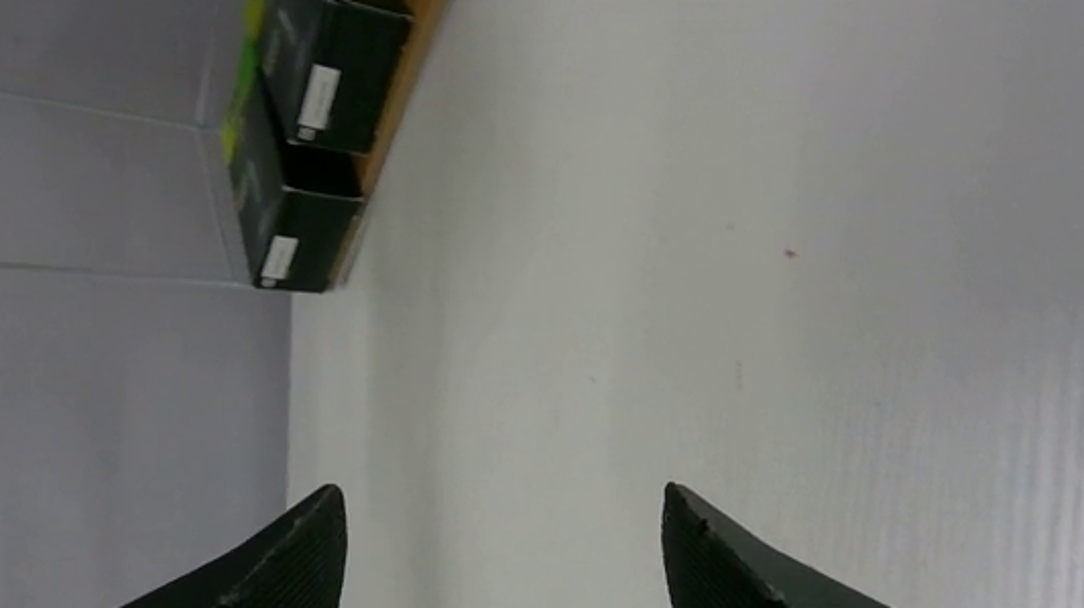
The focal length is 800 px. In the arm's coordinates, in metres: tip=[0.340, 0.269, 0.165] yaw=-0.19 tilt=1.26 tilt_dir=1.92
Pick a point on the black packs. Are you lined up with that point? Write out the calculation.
Black packs: pixel (316, 108)
Where the gripper would land if lowered vertically: (941, 489)
Gap right in the image ≈ -0.342 m
Gap up in the image ≈ 0.234 m
Image right, in the arm's axes = (cos(yaw), sin(yaw)) = (cos(-0.19), sin(-0.19)) = (0.982, -0.189)
Image up, in the arm's axes = (-sin(yaw), cos(yaw)) = (0.189, 0.982)
Move = gap right × image right + gap up × image up = -0.342 × (0.982, -0.189) + 0.234 × (0.189, 0.982) = (-0.292, 0.294) m
Goal = tip + move = (0.340, 0.269) + (-0.292, 0.294) = (0.048, 0.563) m
Length of the move = √((-0.292)² + 0.294²) = 0.414 m
Lined up (within 0.02 m)? 0.414 ≥ 0.02, so no
